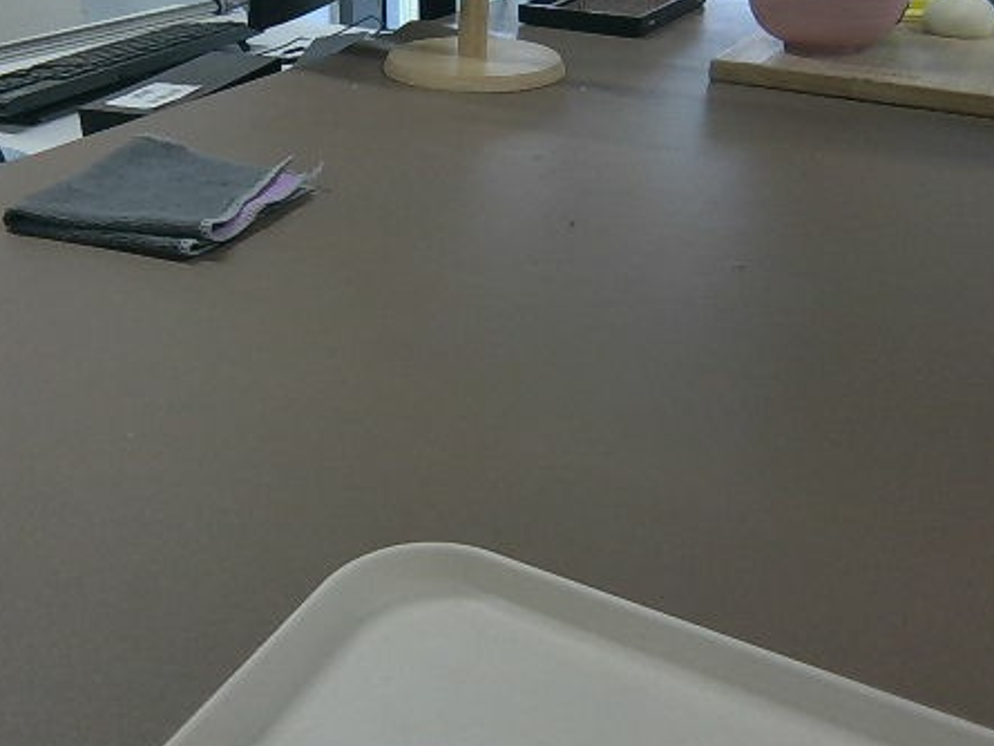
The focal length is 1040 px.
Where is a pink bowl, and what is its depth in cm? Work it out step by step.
Position in the image: (814, 21)
Edges: (753, 12), (896, 22)
Span in pixels = √((896 − 753)² + (22 − 12)²) = 143 px
True span ≈ 11.1 cm
Depth = focal length × true span / span in pixels = 1040 × 11.1 / 143 = 80.7 cm
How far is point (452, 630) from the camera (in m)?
0.28
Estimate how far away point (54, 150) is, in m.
0.66
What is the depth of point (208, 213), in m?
0.54
